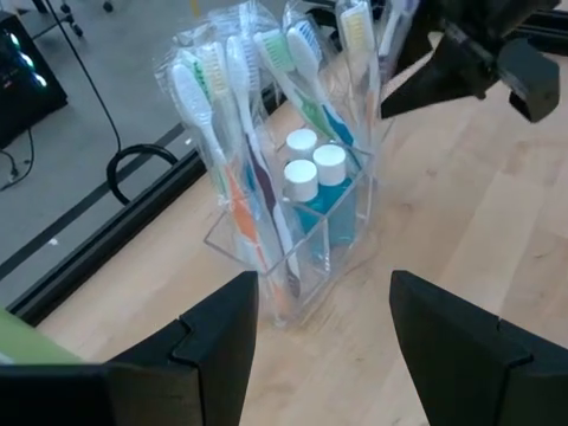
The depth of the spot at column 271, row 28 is 21.7 cm.
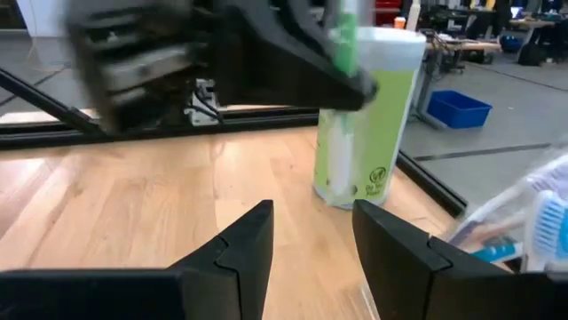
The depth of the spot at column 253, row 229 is 7.8 cm.
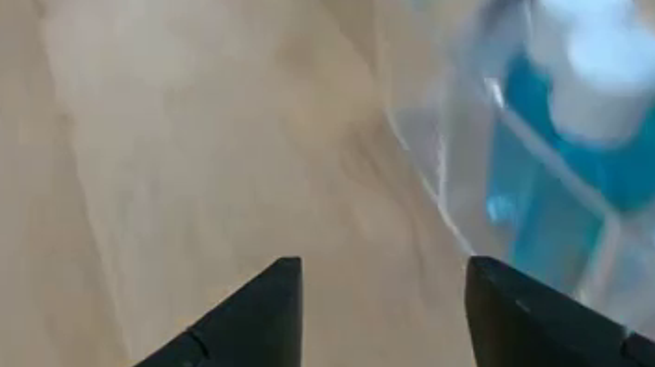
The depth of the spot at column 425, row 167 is 24.0 cm.
